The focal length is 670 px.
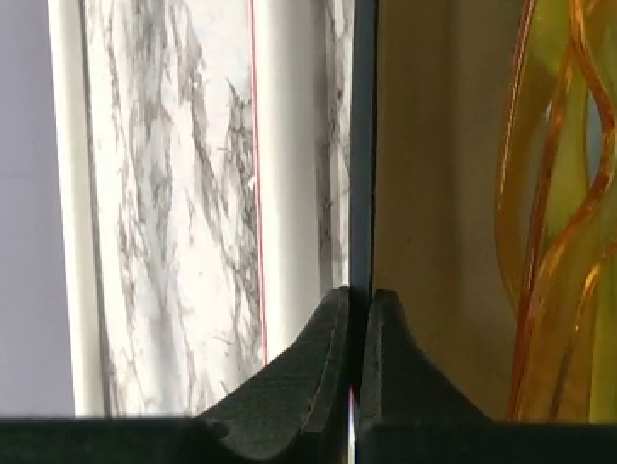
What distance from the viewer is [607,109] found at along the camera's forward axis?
138mm

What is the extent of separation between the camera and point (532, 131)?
0.480ft

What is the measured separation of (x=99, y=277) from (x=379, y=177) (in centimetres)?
51.9

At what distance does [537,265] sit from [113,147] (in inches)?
18.01

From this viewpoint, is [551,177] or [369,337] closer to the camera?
[369,337]

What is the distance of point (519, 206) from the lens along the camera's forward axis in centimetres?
14.9

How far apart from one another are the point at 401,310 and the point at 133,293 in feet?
1.438

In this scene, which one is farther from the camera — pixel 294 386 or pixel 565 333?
pixel 565 333

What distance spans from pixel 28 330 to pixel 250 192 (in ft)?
1.188

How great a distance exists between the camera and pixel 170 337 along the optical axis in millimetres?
475

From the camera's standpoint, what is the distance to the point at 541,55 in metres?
0.144

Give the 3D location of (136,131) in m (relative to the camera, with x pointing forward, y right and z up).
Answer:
(0.496, -0.121, 0.072)

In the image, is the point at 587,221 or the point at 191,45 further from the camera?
the point at 191,45

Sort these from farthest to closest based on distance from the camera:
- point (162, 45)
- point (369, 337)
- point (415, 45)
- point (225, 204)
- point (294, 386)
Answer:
point (162, 45)
point (225, 204)
point (415, 45)
point (369, 337)
point (294, 386)

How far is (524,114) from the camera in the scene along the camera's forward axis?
14.7 cm

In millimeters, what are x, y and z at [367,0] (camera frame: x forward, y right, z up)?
(136, 12, 47)

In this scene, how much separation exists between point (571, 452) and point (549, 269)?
0.403 feet

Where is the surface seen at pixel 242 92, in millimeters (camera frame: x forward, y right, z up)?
(347, -33, 71)

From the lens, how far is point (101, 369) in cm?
62.6

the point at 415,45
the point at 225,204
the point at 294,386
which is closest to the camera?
the point at 294,386

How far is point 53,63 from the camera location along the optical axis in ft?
1.955

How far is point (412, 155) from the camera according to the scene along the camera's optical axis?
14.3cm

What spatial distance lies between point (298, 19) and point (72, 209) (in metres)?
0.397
